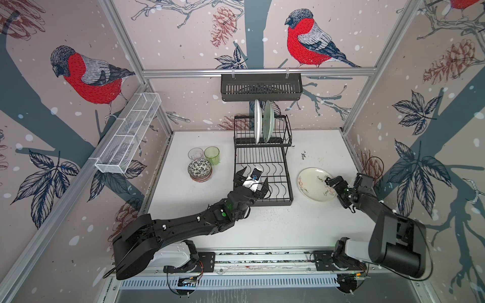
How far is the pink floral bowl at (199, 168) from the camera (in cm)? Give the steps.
Endpoints: (199, 158), (199, 177)
Physical size ≈ 10.3 cm
Apparent size = 177 − 158 = 19 px
Focal length ≈ 180 px
Distance from the camera = focal length × physical size / apparent size = 180 × 10.3 / 19 = 97.6 cm
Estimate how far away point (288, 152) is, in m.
1.13
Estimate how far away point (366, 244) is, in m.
0.54
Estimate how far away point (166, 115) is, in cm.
117.4
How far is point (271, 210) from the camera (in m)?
0.89
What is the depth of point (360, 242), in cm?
58.2
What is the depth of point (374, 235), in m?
0.47
